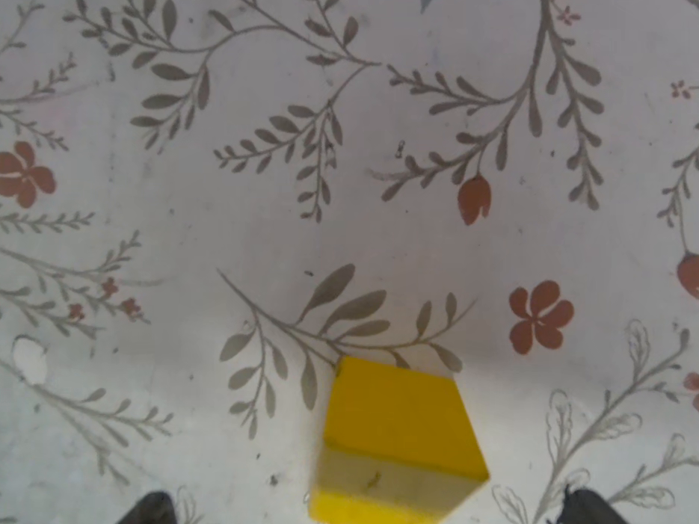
What's the depth to the spot at (185, 106)? Answer in inches. Reply in plain English. Answer: Seen from the camera, the spot at (185, 106) lies at a depth of 4.7 inches.
At what distance from the camera does the spot at (468, 19) appear? Answer in inches. Reply in plain English. Answer: The range from the camera to the spot at (468, 19) is 4.4 inches.
I need the actual distance from the spot at (166, 154) to the spot at (468, 19), not the on-screen one. Answer in inches. Reply in plain English. Answer: Measured in 3D, the distance from the spot at (166, 154) to the spot at (468, 19) is 3.0 inches.
Judge whether the spot at (378, 235) lies more than 2.1 inches away from the camera. Answer yes or no. Answer: yes
The spot at (429, 234) is less than 2.4 inches from camera, true? Answer yes or no. Answer: no
How far is the spot at (234, 72) from me, looking through this camera? Answer in inches. Reply in plain English. Answer: The camera sees the spot at (234, 72) at a depth of 4.6 inches.
